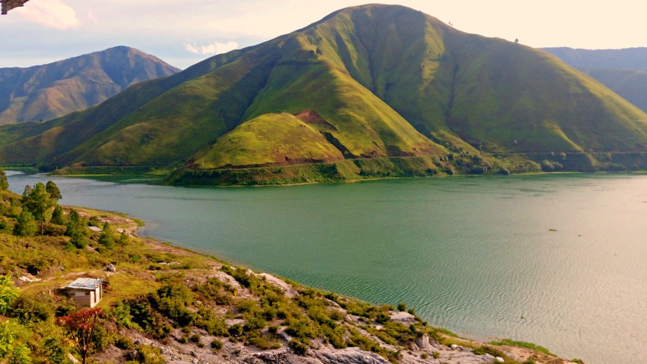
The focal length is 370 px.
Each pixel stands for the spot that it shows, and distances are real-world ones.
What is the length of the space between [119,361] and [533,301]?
53002mm

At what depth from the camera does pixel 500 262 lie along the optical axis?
70.5 meters

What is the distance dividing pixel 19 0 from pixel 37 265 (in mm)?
27869

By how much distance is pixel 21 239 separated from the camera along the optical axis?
45812 millimetres

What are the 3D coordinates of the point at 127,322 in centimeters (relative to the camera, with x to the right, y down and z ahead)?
(-1438, 1027, 2733)

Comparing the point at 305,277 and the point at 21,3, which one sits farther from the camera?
the point at 305,277

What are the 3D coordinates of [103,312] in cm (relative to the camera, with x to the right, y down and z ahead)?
(-1566, 933, 2659)

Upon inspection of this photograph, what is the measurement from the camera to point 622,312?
50625 millimetres

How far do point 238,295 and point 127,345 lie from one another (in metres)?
13.0

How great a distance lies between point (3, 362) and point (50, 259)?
24.6 meters

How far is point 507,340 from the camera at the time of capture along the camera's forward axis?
143 ft

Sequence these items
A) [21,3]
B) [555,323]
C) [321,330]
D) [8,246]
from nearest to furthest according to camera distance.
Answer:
[21,3] < [321,330] < [8,246] < [555,323]

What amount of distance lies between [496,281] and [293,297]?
122ft

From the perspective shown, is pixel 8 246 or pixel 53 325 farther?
pixel 8 246

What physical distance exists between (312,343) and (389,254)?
4561 centimetres

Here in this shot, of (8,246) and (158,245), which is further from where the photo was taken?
(158,245)

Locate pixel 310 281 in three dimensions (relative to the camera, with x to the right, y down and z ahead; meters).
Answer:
(-2.06, 16.03, 60.06)

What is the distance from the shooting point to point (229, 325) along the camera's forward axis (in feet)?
104

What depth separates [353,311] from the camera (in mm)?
42375

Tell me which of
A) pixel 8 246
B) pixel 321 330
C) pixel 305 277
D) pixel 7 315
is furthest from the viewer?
pixel 305 277

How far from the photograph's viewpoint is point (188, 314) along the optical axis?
30.7 m

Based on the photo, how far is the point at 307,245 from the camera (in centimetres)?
7962

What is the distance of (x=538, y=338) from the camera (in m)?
44.8
